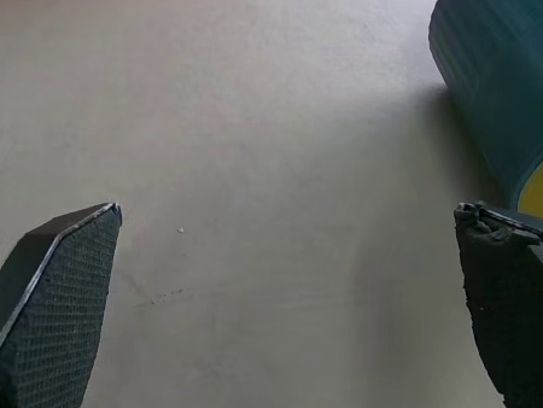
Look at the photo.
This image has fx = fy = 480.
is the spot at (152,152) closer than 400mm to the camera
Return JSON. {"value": true}
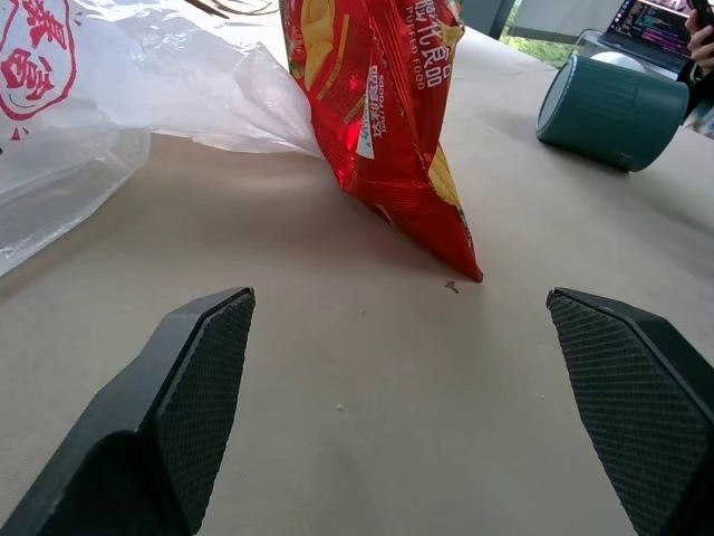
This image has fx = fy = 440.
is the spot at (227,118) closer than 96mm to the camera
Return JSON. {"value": false}
